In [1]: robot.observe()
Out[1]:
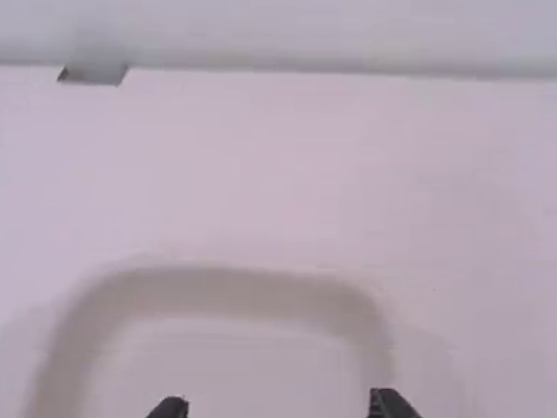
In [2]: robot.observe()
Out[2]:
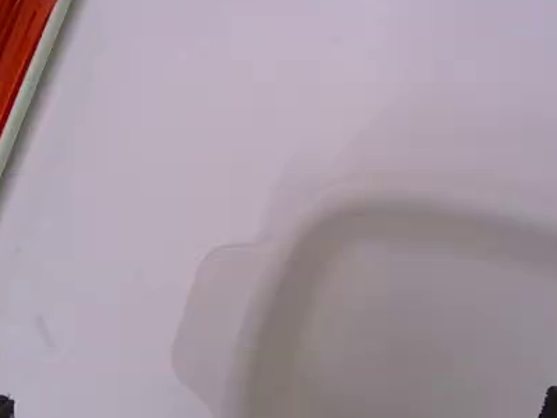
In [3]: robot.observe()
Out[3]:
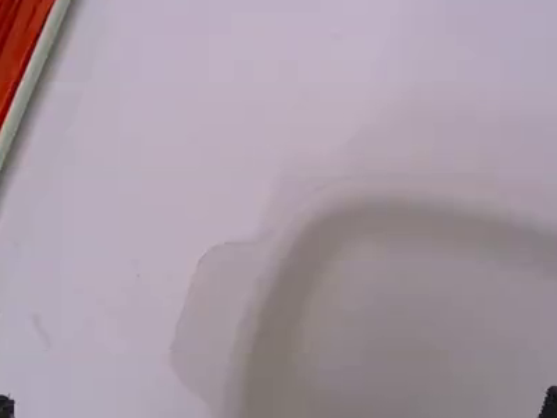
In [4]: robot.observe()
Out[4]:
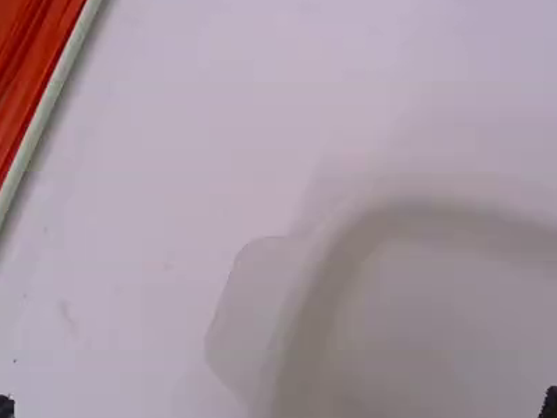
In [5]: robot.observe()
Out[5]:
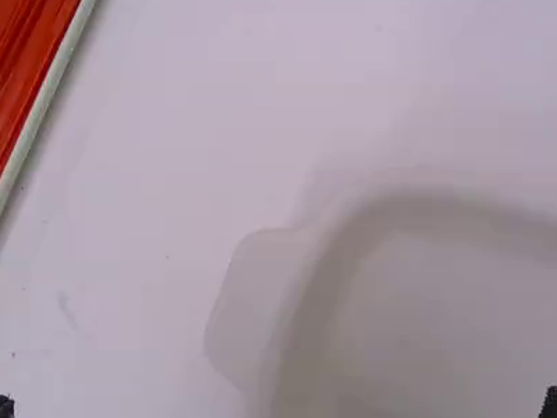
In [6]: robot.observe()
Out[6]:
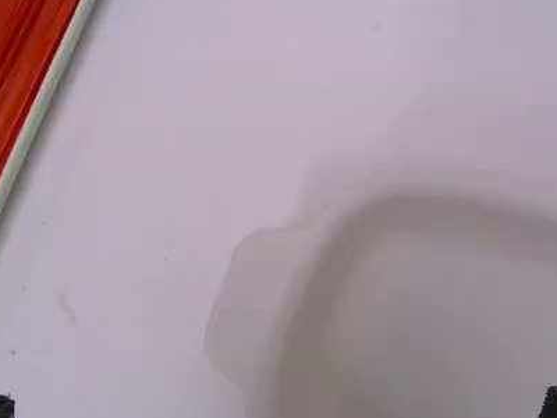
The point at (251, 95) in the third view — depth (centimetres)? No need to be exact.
about 27 cm
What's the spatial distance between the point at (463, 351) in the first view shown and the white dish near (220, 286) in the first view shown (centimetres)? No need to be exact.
about 15 cm
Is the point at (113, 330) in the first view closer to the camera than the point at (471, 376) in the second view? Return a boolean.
false
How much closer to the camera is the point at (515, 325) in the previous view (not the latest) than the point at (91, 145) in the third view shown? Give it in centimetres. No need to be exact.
5 cm
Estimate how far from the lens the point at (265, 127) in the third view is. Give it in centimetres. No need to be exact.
about 26 cm
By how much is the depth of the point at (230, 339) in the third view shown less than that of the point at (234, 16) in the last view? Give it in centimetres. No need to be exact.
7 cm
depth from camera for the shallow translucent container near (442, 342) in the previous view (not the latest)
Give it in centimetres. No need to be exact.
about 23 cm
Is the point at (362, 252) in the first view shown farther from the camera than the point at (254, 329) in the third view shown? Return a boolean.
true
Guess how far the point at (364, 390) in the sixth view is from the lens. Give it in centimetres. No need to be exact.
about 23 cm
